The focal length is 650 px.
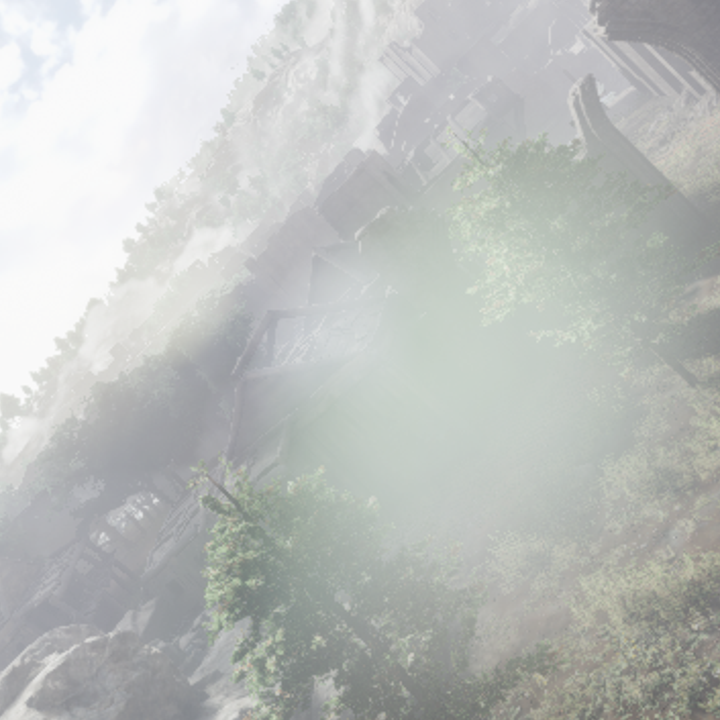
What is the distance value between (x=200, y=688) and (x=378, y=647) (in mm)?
11606

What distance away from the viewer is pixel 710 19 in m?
23.2

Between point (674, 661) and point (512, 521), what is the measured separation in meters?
7.03

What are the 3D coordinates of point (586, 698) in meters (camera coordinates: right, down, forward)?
(4.04, 6.28, 13.76)

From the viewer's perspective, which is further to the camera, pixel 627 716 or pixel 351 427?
pixel 351 427

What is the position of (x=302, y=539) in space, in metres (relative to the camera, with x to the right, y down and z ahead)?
(-1.01, 2.84, 10.69)

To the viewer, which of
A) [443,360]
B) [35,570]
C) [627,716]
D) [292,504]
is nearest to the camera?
[292,504]

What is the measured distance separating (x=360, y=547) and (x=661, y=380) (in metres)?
12.8

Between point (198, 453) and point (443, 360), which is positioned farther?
point (198, 453)

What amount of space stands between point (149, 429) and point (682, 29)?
41.5 metres

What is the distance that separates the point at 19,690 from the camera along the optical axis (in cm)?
1623

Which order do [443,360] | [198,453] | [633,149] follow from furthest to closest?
1. [198,453]
2. [443,360]
3. [633,149]

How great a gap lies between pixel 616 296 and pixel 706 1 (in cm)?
1356

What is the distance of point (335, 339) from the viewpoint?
85.4 feet

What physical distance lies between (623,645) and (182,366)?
37535mm

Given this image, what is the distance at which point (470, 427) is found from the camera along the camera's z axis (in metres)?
24.8

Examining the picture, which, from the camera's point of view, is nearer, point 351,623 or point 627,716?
point 351,623

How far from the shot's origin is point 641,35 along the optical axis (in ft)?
77.2

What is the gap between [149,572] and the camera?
33483 millimetres

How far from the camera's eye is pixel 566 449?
2100 centimetres

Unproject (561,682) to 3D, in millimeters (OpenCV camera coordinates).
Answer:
(3801, 6328, 14442)

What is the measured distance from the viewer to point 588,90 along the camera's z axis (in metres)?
24.0

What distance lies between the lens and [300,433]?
26.4 m
